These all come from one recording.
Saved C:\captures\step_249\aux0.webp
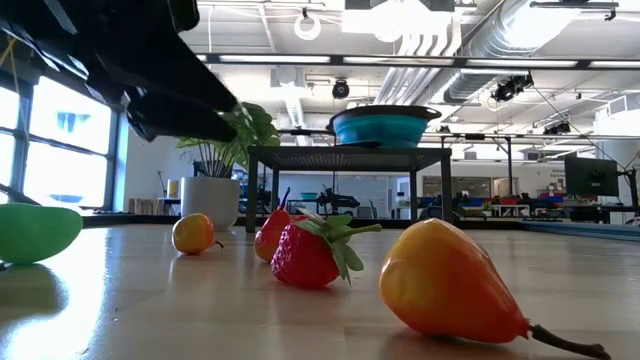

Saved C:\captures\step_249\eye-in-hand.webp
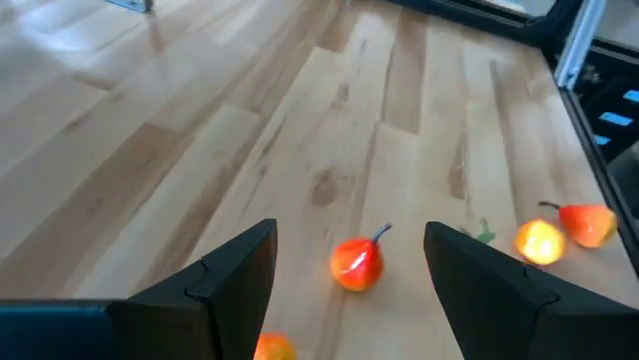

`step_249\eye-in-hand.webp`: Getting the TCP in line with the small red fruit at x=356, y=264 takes 1.0 centimetres right and 5.2 centimetres down.
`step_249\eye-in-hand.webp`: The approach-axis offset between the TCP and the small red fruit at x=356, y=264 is 6.2 centimetres.
